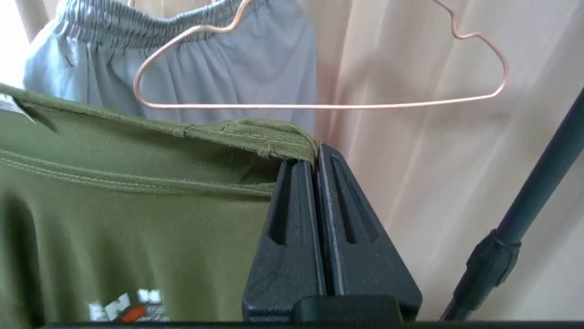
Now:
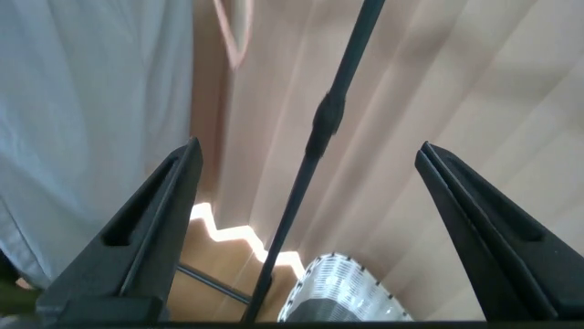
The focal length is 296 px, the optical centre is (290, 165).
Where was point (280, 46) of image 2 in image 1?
[392, 158]
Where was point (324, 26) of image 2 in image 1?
[444, 139]
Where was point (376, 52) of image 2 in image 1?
[514, 166]
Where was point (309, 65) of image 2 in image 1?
[426, 177]
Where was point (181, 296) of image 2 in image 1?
out of view
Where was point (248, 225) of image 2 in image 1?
out of view
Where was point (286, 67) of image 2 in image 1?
[398, 179]
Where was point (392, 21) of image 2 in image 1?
[536, 134]
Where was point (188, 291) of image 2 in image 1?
out of view
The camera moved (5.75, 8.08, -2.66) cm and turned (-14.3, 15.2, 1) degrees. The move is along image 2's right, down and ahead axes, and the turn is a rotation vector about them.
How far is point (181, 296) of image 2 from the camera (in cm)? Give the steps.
Match in image 1: out of view, so can't triangulate
Depth by eye: about 83.7 cm
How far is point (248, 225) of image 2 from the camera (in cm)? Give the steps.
Match in image 1: out of view, so can't triangulate
Depth by eye: about 98.0 cm
